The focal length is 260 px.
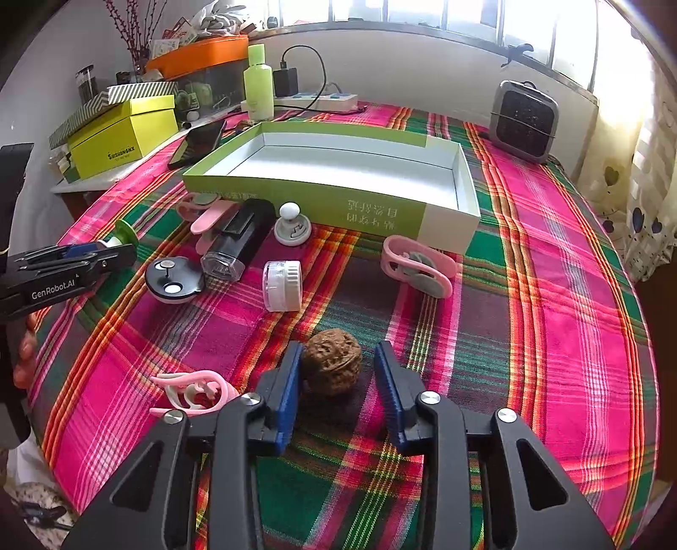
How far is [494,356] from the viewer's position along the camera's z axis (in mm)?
124

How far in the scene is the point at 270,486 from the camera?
0.282 ft

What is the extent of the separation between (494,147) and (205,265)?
18.12 inches

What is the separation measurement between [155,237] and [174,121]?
17.41 inches

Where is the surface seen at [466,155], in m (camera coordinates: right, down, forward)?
(0.178, -0.176, 0.293)

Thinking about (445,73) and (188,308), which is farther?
(445,73)

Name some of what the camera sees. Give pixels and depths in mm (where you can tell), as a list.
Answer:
- lime-green tray [304, 199]
- brown walnut [332, 359]: 105 mm

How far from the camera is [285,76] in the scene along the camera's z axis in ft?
1.321

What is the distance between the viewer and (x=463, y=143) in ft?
1.092

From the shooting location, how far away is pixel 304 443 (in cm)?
10.0

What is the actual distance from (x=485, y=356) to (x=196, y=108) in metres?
0.746

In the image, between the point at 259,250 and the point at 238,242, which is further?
the point at 259,250

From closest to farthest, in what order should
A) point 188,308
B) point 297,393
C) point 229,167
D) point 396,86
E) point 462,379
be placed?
point 297,393 < point 462,379 < point 188,308 < point 229,167 < point 396,86

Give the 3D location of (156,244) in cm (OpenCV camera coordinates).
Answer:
(-15.8, -3.5, 18.7)

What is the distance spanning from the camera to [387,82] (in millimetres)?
488

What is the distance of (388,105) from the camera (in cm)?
46.2

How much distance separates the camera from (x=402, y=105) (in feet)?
1.707
